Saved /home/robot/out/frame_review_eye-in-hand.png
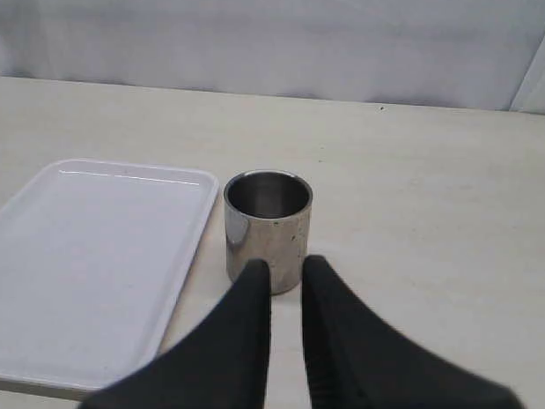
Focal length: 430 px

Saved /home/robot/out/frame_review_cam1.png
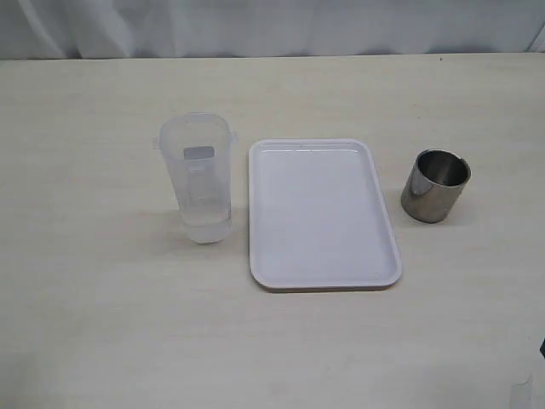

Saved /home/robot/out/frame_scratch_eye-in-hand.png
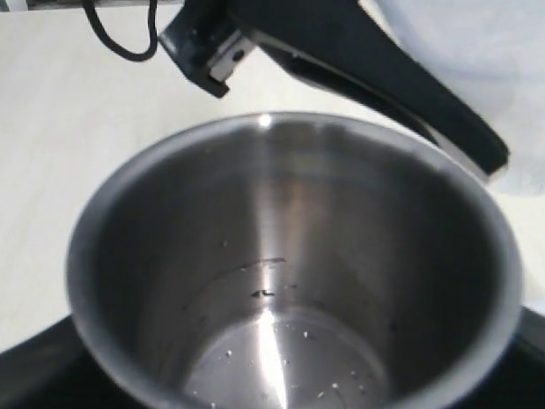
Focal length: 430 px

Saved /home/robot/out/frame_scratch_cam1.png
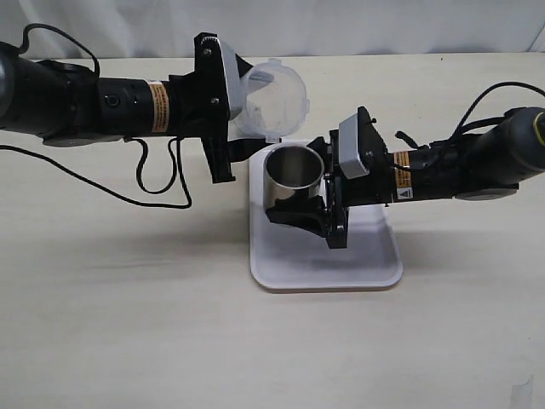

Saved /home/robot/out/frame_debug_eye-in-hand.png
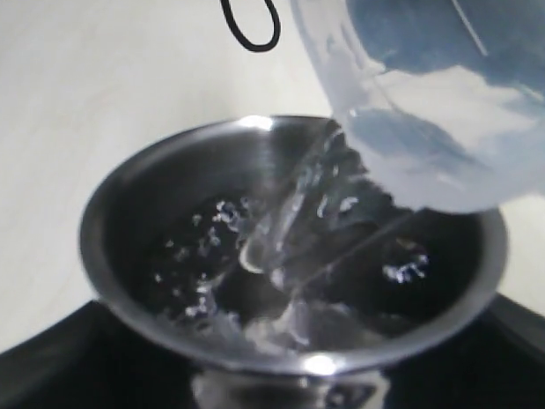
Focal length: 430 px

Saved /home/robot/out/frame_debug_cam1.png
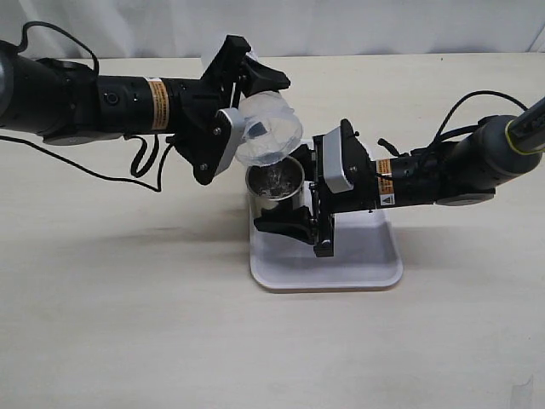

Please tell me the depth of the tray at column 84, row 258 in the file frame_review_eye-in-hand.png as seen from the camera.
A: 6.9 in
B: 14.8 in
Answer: B
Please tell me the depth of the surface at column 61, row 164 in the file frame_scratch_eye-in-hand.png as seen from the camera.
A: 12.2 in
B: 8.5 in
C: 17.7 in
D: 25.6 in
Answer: A
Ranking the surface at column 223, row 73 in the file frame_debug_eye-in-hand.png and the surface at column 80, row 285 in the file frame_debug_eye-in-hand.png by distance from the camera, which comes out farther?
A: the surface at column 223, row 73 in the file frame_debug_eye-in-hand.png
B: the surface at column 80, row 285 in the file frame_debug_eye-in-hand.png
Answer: A
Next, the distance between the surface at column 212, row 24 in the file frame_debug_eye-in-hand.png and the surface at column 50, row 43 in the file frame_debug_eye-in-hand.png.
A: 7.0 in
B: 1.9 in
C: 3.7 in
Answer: A
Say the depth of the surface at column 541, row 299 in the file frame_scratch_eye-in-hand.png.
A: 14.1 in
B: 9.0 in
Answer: B
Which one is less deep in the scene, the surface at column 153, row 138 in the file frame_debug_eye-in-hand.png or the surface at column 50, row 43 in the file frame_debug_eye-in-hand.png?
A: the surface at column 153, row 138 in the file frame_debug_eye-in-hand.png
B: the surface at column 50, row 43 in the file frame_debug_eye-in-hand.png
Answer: A
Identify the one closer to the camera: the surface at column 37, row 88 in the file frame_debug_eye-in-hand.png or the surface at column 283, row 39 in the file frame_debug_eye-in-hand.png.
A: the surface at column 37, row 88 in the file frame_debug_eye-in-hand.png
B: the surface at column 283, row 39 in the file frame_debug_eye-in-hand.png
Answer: A
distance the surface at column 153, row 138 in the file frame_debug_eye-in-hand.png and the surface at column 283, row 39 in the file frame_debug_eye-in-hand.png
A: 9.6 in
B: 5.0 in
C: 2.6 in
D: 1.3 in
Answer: A
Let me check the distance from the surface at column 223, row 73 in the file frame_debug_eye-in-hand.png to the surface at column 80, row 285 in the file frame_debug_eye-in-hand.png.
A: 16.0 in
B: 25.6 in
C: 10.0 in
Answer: C
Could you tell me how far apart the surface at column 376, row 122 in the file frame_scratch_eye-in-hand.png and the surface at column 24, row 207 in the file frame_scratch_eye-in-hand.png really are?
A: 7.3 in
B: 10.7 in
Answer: B
